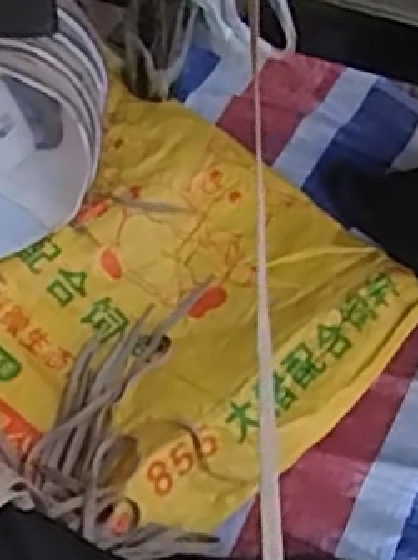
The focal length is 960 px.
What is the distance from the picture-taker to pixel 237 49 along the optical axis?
912 mm

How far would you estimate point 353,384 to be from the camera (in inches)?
34.30

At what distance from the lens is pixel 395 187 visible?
1019 mm

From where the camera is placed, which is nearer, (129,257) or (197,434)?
(197,434)

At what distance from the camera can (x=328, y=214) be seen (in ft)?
3.31

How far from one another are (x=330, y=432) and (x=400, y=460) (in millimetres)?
76

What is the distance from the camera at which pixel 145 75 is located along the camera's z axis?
1010mm

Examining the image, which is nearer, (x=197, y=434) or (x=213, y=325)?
(x=197, y=434)

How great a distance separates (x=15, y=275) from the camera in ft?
2.92

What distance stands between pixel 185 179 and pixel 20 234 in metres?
0.18

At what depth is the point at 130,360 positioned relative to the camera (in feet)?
2.86

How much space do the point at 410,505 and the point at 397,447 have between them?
55 mm

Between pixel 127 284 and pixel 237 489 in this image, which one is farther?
pixel 127 284

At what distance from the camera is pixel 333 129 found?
1068mm

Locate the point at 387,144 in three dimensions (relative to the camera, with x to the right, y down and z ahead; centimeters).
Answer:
(20.1, -15.3, 106.6)

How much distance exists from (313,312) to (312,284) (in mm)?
43

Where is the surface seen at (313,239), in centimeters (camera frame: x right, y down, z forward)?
(10.8, -4.3, 98.1)

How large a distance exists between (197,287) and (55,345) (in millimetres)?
150

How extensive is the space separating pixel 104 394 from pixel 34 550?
18.40 inches

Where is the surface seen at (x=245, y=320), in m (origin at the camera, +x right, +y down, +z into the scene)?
(0.034, 0.037, 0.904)

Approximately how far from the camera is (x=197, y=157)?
3.265ft
